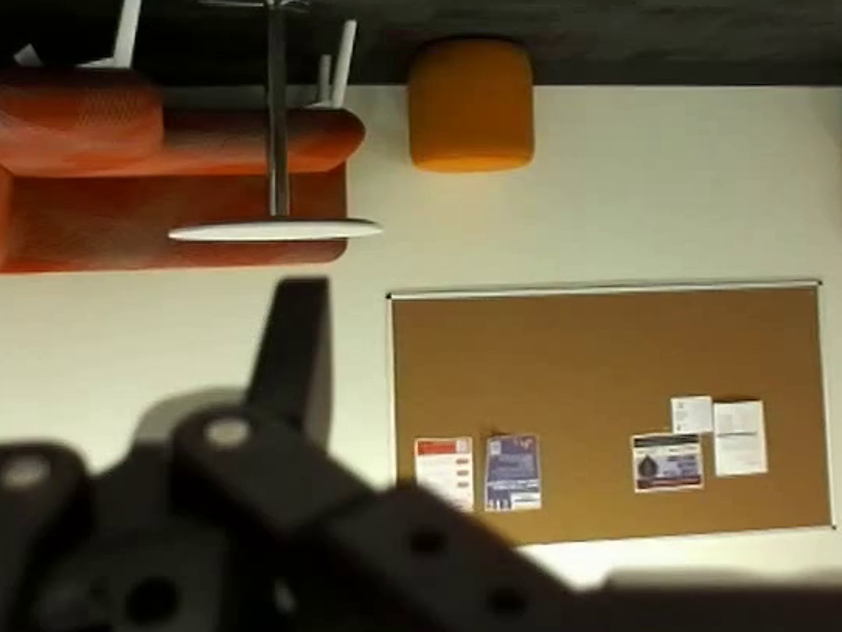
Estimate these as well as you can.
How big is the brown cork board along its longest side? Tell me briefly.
Roughly 1.78 m.
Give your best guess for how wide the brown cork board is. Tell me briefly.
About 0.99 m.
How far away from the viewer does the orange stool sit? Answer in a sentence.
It's about 4.21 m away.
